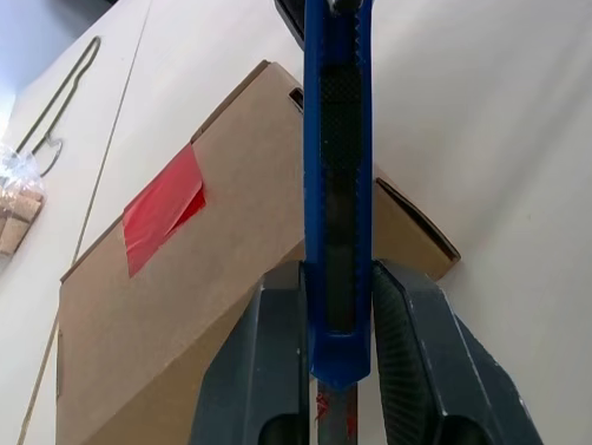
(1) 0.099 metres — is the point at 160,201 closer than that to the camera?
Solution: no
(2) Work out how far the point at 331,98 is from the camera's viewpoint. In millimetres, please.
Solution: ~89 millimetres
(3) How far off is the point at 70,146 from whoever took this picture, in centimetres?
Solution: ~50.0 centimetres
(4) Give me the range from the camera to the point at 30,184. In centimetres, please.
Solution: ~48.5 centimetres
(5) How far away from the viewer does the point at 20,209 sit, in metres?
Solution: ~0.456 metres
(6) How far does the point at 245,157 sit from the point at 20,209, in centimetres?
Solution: ~40.1 centimetres
